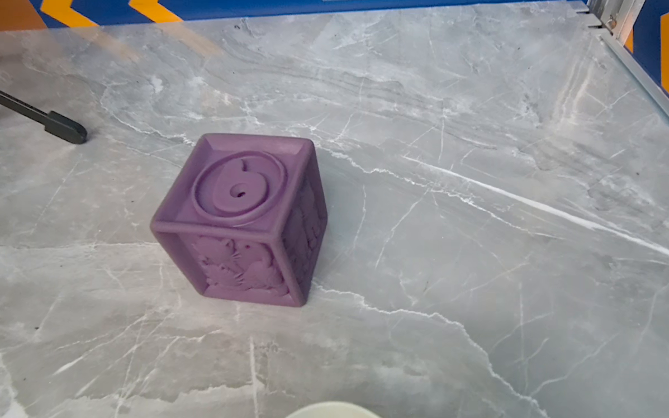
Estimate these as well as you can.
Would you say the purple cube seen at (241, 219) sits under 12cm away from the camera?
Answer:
no
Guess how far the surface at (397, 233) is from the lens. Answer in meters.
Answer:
0.211m
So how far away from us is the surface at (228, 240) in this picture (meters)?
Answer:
0.163m
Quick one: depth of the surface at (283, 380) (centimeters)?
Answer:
17.2cm
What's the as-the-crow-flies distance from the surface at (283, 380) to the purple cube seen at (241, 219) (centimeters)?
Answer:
7.0cm
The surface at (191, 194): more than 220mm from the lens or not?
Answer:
no
